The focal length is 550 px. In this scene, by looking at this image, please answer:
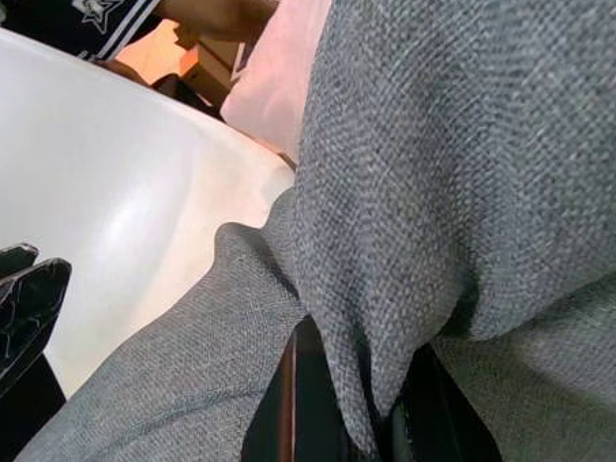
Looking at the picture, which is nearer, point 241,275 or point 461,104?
point 461,104

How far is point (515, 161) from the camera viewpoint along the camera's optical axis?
63 mm

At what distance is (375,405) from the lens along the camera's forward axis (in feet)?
0.246

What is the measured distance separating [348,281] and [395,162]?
0.017 m

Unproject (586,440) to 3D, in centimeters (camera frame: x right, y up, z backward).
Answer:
(5.9, -4.4, -11.4)

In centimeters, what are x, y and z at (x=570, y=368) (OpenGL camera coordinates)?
(4.8, -2.5, -9.9)

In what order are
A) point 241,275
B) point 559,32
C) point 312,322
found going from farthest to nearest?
1. point 241,275
2. point 312,322
3. point 559,32

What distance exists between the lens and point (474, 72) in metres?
0.063

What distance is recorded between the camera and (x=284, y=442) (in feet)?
0.227

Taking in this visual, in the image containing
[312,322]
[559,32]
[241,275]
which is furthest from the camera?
[241,275]

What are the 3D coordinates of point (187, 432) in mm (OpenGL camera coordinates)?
(-25, -41, -112)

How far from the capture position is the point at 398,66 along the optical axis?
2.52 inches

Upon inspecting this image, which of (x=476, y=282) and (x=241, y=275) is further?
(x=241, y=275)

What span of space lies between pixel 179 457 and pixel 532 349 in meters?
0.072

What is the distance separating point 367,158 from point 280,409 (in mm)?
35

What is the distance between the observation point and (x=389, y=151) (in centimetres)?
6.6

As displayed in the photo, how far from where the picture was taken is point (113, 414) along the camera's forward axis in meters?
0.129

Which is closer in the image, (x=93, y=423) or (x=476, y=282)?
(x=476, y=282)

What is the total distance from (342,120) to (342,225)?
0.043 feet

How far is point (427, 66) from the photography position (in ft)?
0.208

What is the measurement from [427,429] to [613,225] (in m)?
0.033

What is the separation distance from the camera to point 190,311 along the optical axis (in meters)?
0.136
